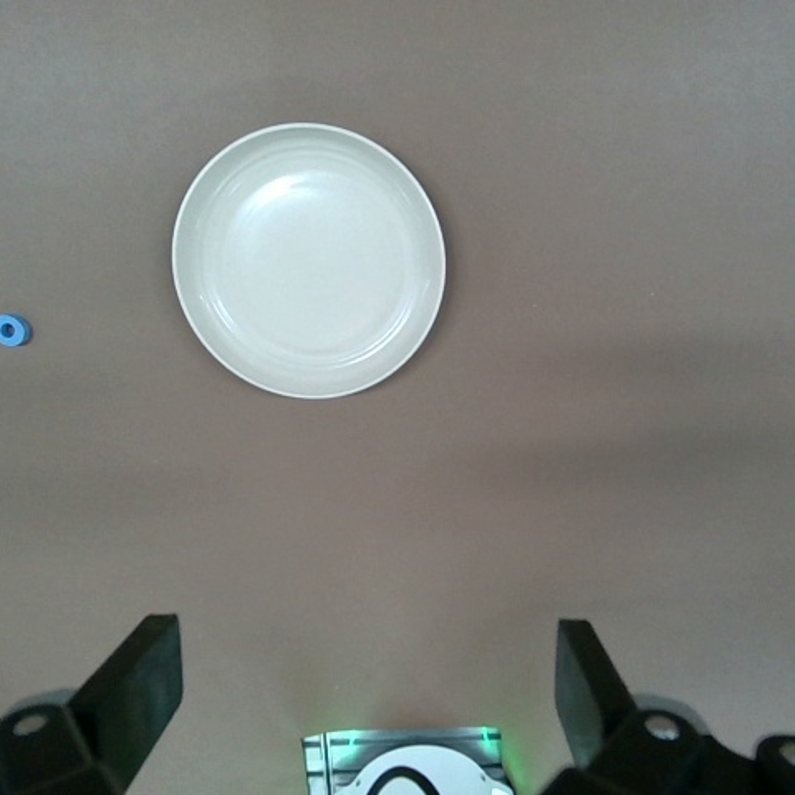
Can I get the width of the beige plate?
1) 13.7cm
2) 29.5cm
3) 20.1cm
3
